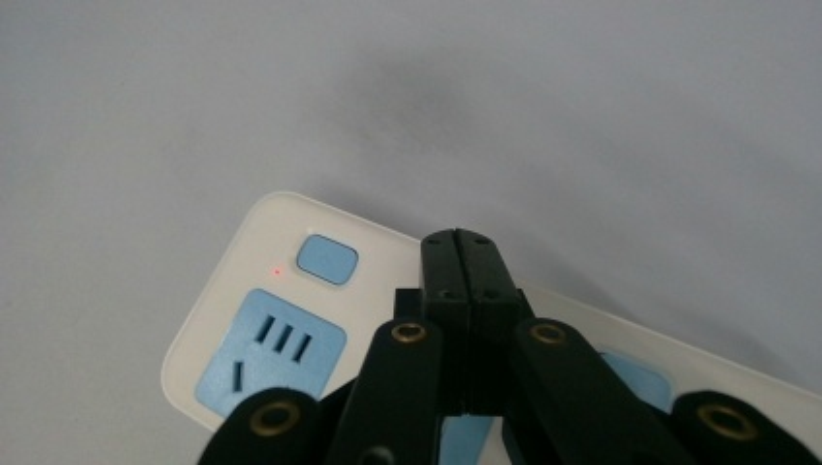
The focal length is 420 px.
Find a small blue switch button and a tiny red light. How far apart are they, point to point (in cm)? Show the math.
Small blue switch button: pixel (326, 260), depth ≈ 12.2 cm
Tiny red light: pixel (276, 272), depth ≈ 12.3 cm
Difference across the image ≈ 1.6 cm
Depth difference = 12.3 − 12.2 = 0.1 cm
Straight-line distance = √(difference across the image² + depth difference²) = √(1.6² + 0.1²) = 1.6 cm
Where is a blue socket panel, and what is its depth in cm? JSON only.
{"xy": [272, 359], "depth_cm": 11.5}
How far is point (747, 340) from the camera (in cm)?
12.1
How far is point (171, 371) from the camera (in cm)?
11.9
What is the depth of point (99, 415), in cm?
15.0
